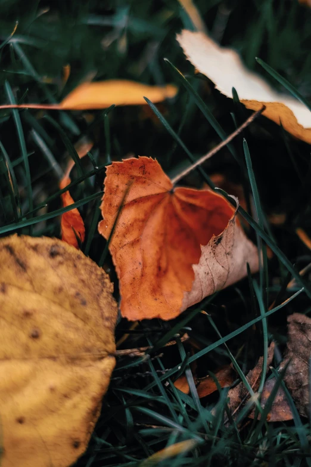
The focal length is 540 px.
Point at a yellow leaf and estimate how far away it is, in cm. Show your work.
Position in the image: (114, 95)
Edges: (62, 101), (176, 89)
Apparent span = √((176 − 62)² + (101 − 89)²) = 115 px
Real span ≈ 4.1 cm
Depth = focal length × real span ÷ apparent span = 540 × 4.1 ÷ 115 = 19.3 cm
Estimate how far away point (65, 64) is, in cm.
20.8
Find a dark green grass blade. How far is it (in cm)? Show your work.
Position in the image: (261, 225)
Edges: (244, 139), (267, 307)
Apparent span = √((267 − 244)² + (307 − 139)²) = 170 px
Real span ≈ 4.9 cm
Depth = focal length × real span ÷ apparent span = 540 × 4.9 ÷ 170 = 15.6 cm
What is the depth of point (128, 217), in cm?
15.5
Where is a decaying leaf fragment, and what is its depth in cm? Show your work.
Position in the image: (169, 240)
Edges: (107, 167), (213, 291)
Apparent span = √((213 − 107)² + (291 − 167)²) = 163 px
Real span ≈ 4.7 cm
Depth = focal length × real span ÷ apparent span = 540 × 4.7 ÷ 163 = 15.6 cm
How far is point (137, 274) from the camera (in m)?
0.151
